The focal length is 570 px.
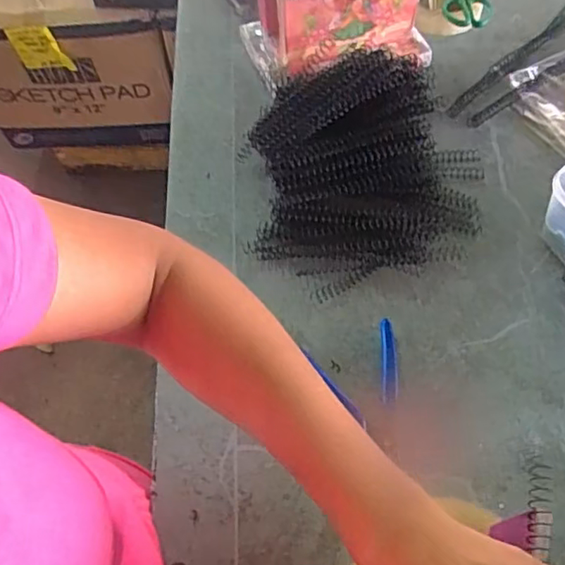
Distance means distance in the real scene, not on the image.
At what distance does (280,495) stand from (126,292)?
0.215 m

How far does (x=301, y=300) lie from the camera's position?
1.705 ft

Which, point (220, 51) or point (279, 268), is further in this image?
point (220, 51)

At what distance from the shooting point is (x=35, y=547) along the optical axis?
21.4cm

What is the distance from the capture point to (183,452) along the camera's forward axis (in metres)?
0.446

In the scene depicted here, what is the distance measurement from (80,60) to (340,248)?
3.896ft

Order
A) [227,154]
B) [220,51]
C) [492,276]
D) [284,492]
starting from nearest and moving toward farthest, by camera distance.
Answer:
[284,492] → [492,276] → [227,154] → [220,51]

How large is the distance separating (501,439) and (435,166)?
271 millimetres

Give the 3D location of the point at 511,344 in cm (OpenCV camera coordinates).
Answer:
(20.2, 5.6, 48.1)

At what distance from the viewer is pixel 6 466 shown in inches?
8.70

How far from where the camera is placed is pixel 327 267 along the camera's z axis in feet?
1.716

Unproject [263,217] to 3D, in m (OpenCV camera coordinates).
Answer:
(-0.016, -0.059, 0.560)

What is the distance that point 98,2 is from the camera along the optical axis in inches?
55.63

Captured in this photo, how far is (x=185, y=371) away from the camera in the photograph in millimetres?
323

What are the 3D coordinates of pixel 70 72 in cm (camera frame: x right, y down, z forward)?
(-51.5, -50.6, 150.4)

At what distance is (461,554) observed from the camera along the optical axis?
0.234 m

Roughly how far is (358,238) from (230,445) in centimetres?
21.9

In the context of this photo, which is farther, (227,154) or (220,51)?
(220,51)

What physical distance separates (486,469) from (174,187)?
403 mm

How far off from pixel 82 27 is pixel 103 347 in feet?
2.401

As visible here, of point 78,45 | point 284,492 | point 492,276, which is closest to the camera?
point 284,492

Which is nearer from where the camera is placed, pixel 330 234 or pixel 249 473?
pixel 249 473

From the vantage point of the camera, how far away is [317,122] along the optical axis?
0.568 meters
